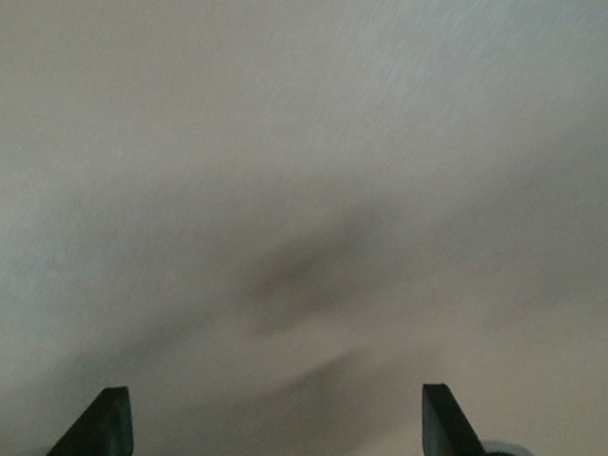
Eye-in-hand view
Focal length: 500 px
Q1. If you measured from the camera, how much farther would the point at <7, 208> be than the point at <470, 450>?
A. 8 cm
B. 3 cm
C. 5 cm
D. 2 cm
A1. A.

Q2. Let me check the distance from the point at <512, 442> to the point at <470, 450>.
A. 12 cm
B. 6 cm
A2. A.

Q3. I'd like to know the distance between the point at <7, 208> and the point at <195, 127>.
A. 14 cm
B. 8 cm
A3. B.

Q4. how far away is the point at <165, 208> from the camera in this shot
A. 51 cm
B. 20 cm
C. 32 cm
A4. B.

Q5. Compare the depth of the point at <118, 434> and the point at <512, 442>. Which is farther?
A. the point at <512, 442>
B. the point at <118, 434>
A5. A.

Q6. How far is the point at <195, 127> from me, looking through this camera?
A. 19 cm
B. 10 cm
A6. A.

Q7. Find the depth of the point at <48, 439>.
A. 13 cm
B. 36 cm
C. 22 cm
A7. C.

